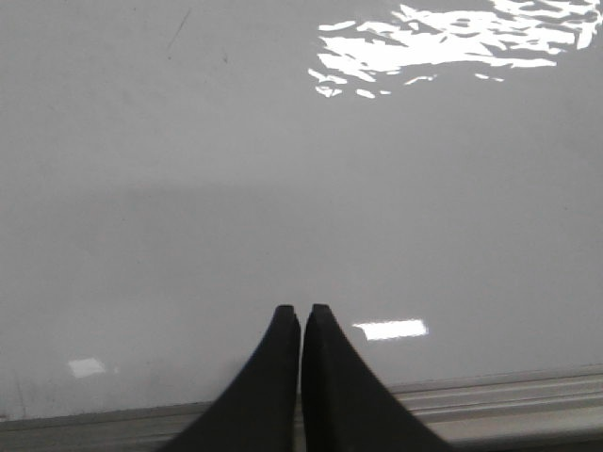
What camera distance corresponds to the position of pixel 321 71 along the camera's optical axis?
0.539 ft

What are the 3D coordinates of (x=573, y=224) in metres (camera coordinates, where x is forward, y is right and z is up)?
(0.152, 0.088, -0.006)

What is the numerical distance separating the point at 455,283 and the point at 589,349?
4.5 centimetres

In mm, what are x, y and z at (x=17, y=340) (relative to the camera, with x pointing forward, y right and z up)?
(159, -97, -45)

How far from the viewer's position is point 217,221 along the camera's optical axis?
0.160 meters

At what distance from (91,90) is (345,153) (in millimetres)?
94

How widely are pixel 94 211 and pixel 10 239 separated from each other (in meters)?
0.031

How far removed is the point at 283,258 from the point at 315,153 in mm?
38

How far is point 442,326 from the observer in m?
0.151

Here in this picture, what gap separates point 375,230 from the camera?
0.156 meters

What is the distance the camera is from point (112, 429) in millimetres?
149

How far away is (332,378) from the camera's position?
0.264ft

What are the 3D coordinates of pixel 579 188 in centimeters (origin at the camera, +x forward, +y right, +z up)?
(15.4, 9.1, 0.6)

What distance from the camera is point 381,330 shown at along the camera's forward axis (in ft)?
0.501

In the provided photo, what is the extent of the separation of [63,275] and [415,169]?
12.6 centimetres

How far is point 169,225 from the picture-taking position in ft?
0.528

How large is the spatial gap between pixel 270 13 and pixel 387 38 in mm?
43

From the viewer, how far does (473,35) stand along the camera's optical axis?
165mm

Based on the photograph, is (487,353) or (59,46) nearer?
(487,353)
